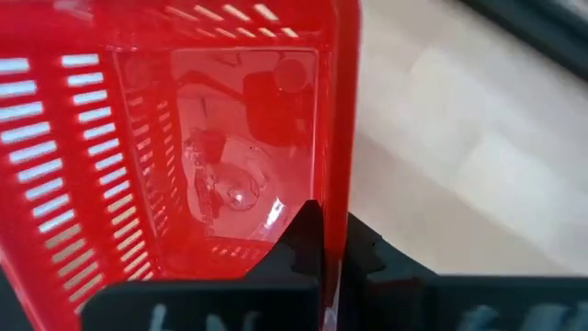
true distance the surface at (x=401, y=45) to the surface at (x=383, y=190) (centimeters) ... 10.2
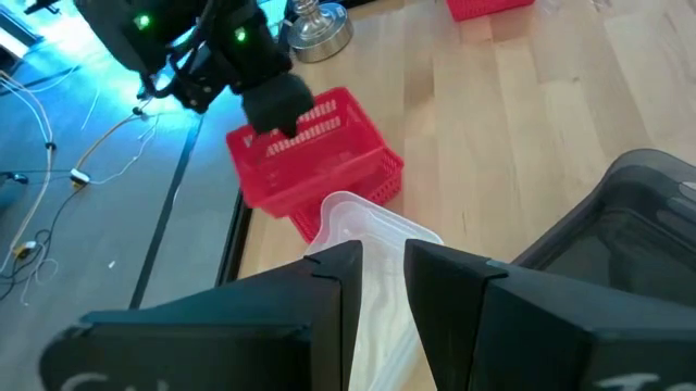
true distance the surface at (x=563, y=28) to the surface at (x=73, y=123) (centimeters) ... 365.4
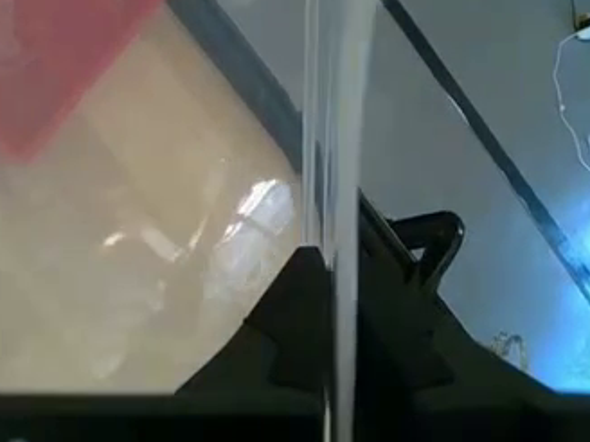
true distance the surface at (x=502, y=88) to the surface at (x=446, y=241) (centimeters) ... 182.0
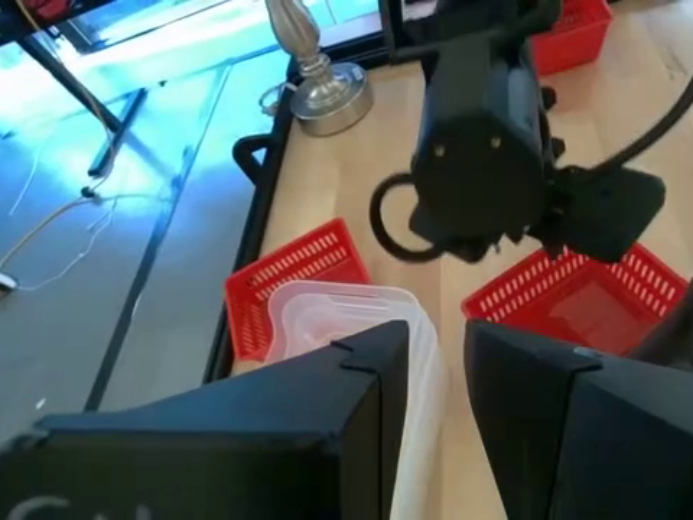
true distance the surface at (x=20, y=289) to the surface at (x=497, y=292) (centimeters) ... 273.6
